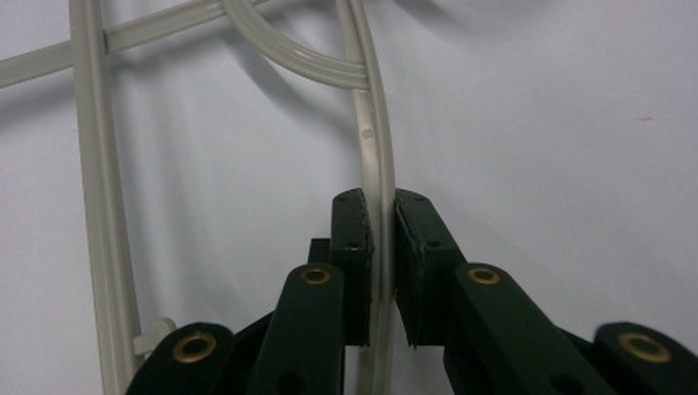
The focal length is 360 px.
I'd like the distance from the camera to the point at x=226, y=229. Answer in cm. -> 12 cm
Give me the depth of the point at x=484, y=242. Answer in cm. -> 12 cm
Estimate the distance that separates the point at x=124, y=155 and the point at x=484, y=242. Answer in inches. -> 5 in
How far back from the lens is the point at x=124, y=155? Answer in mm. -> 128 mm
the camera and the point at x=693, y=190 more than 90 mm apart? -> yes
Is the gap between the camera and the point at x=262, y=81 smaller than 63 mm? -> no
